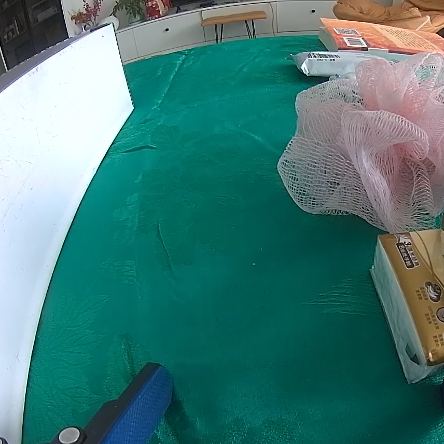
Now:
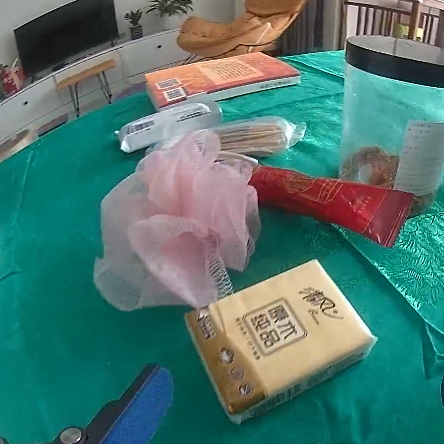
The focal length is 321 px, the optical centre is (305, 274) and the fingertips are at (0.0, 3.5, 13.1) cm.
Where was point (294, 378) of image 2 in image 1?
out of view
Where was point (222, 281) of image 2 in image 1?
[423, 215]
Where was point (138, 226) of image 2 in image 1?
[361, 117]
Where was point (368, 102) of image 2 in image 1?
out of view
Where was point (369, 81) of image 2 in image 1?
out of view
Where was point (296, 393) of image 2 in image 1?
out of view
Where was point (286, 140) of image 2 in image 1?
out of view
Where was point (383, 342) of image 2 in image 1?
out of view
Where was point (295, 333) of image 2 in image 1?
out of view
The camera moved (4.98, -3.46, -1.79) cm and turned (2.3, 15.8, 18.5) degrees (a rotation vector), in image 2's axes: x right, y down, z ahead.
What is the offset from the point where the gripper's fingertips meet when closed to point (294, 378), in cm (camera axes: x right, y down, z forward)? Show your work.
Same point in image 1: out of view, so can't triangulate
Depth by eye: about 13.0 cm
Right of the camera: about -0.5 cm
Down from the camera: about 4.4 cm
Offset = (right, down, depth) - fingertips = (-0.5, 4.4, 13.0) - (0.0, 3.5, 13.1) = (-0.5, 0.9, -0.1) cm
Between the fingers? yes
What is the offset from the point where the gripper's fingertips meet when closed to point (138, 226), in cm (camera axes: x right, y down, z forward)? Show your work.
Same point in image 1: (361, 117)
Lens distortion: too large to triangulate
Depth by eye: about 12.7 cm
Right of the camera: about -7.4 cm
Down from the camera: about -2.1 cm
Offset = (right, down, depth) - fingertips = (-7.4, -2.1, 12.7) - (0.0, 3.5, 13.1) = (-7.4, -5.6, -0.4) cm
Between the fingers? no
